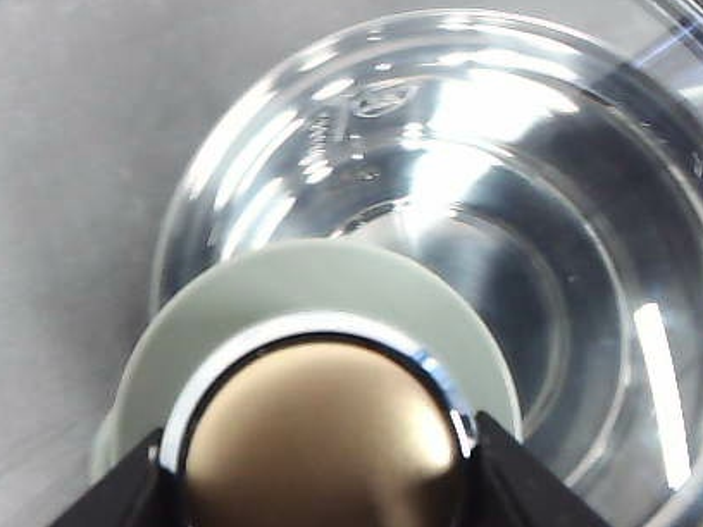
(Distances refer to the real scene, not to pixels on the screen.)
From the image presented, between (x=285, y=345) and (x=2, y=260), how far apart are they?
1.207 ft

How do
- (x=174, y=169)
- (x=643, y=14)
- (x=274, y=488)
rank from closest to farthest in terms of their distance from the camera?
(x=274, y=488) < (x=643, y=14) < (x=174, y=169)

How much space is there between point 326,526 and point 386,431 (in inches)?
0.58

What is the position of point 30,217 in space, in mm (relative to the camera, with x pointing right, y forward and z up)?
(-179, 434, 26)

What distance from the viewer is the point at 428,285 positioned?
129mm

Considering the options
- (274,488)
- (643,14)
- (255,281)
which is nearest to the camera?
(274,488)

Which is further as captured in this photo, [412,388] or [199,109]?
[199,109]

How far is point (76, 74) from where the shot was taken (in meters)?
0.454

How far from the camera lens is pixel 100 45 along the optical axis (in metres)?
0.459

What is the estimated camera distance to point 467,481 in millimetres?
108

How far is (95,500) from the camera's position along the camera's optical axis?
0.098 meters

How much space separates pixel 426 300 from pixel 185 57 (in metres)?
0.373

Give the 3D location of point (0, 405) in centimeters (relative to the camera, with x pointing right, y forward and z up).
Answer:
(-18.5, 41.1, -7.5)

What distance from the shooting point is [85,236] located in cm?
43.4

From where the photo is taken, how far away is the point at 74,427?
412 millimetres

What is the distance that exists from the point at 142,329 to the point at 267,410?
335 mm

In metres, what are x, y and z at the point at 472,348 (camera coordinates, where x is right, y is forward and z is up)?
(0.020, 0.133, -0.014)

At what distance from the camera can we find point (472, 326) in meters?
0.134

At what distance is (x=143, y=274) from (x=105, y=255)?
0.024 meters

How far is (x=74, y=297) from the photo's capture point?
426mm

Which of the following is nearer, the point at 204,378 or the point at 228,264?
the point at 204,378

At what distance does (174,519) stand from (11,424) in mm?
346

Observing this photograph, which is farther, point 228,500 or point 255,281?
point 255,281
